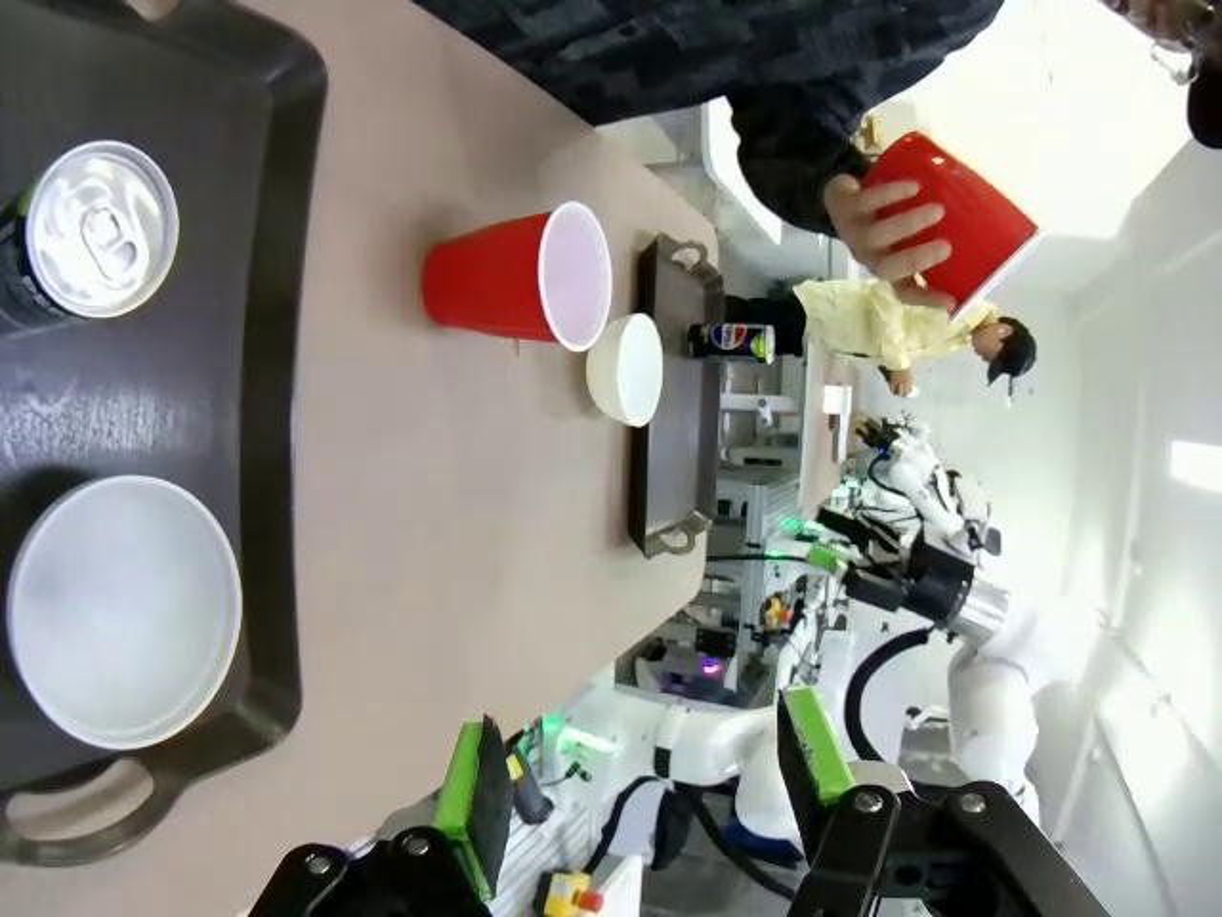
A gripper closing on the cup seen at (527, 277) needs an opening of about 8.1 cm.
The physical length of the cup seen at (527, 277) comes to roughly 12.5 cm.
A string stretched from the can seen at (90, 230) to the bowl seen at (125, 587) would measure 18.6 cm.
